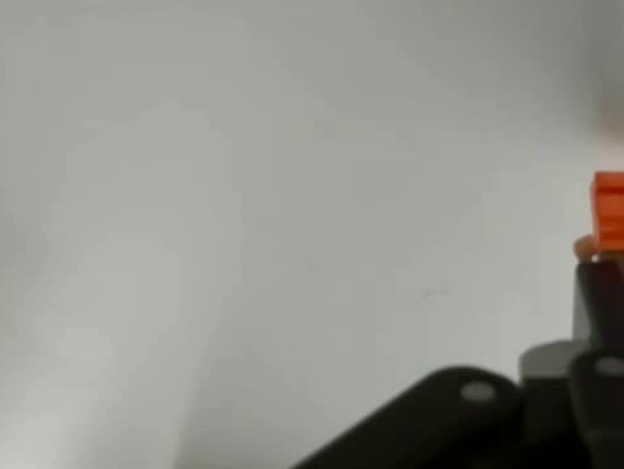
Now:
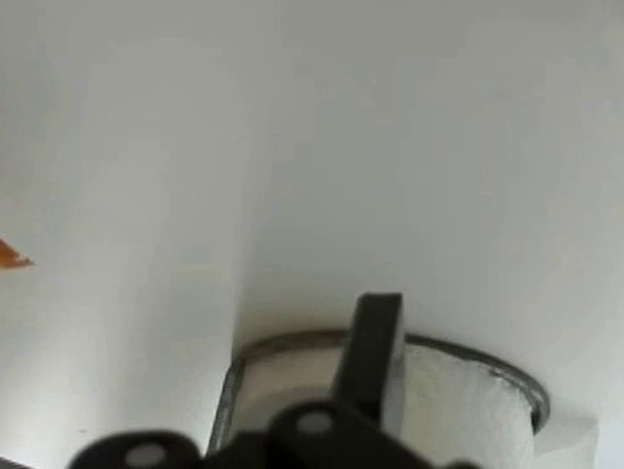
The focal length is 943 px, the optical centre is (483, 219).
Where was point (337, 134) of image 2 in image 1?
[281, 312]
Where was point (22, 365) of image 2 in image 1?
out of view
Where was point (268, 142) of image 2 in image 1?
[219, 313]
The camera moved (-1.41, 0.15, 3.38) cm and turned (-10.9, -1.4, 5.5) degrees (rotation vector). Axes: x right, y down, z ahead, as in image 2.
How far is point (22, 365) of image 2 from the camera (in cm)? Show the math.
In image 1: out of view, so can't triangulate
Depth: about 40.4 cm
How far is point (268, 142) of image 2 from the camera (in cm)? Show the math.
In image 1: (219, 313)
Lens distortion: small
Corrected for the turn = (219, 313) rotated by (10.9, 1.4, -5.5) degrees = (246, 157)
Disparity in x = 246 - 268 = -22 px
Pixels from centre = 246 - 483 = -237 px
Depth = (focal length * move right - pixels from centre * move ahead) / disparity = (943 * (-1.41) - (-237) * 3.38) / (-22) = (-1329.63 - (-801.06)) / (-22) = -528.57 / (-22) = 24.0 cm
